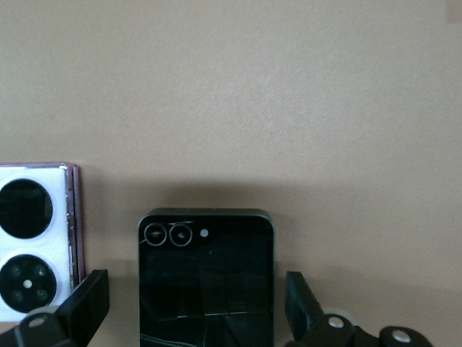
Quick sanity check: is the black phone at (207,261) closer than 40 mm to the end effector tips?
A) Yes
B) No
A
